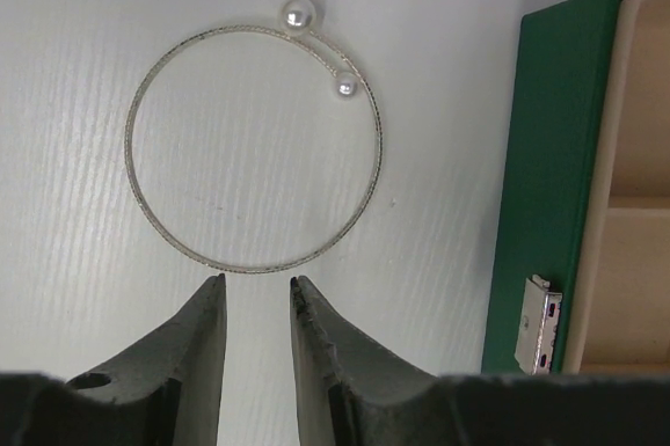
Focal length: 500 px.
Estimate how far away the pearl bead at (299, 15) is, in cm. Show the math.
True size: about 1.5 cm
Endpoints: (283, 27), (313, 5)
Size in pixels = sqrt((313 - 283)^2 + (27 - 5)^2) = 37 px
Depth = focal length * true size / size in pixels = 500 * 1.5 / 37 = 20.3 cm
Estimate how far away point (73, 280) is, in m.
0.237
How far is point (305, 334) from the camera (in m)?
0.102
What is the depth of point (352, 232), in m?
0.227
